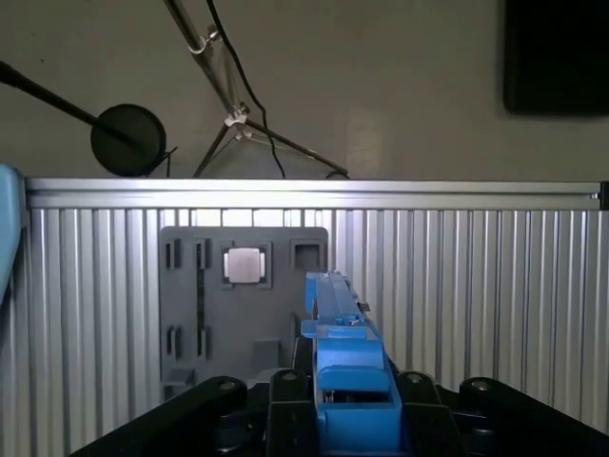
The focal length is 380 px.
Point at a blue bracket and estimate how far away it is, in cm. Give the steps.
Position in the image: (358, 402)
Edge pixels: (313, 370), (387, 357)
Apparent span = sqrt((387 - 313)^2 + (370 - 357)^2) = 75 px
Physical span: about 2.3 cm
Distance = focal length * physical span / apparent span = 380 * 2.3 / 75 = 11.7 cm
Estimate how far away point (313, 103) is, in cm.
129.2
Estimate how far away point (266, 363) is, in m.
0.461
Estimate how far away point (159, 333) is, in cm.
46.5
